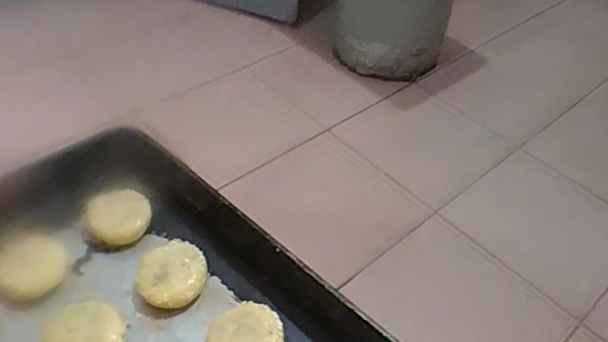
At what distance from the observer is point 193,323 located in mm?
447

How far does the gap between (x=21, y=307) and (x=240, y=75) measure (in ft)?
5.029

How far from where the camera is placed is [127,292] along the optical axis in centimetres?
46.3

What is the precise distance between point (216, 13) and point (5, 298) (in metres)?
1.915

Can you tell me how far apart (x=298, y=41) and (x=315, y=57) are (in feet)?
0.570

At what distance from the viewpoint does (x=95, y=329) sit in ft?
1.372

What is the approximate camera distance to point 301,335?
0.446 meters

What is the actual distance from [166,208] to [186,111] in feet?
5.045

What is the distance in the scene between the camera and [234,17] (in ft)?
6.984

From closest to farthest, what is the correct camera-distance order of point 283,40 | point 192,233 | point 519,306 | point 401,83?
1. point 192,233
2. point 519,306
3. point 401,83
4. point 283,40

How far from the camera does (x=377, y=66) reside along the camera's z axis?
1.933m

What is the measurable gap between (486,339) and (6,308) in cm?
137.7

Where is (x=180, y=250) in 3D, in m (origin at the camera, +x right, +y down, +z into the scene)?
(-0.110, 0.071, 0.468)

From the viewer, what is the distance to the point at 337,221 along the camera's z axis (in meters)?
1.777

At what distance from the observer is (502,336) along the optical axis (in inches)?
59.09

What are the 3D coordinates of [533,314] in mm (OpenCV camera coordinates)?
(642, 403, 1472)

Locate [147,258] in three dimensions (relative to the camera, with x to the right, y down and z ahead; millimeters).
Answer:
(-139, 78, 470)

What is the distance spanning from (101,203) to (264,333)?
20.9cm

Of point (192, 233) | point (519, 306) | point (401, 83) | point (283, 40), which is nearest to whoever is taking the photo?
point (192, 233)

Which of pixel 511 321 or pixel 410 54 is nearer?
pixel 511 321

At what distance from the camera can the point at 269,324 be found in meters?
0.424

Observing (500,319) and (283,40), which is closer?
(500,319)

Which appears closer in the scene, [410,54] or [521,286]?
[521,286]
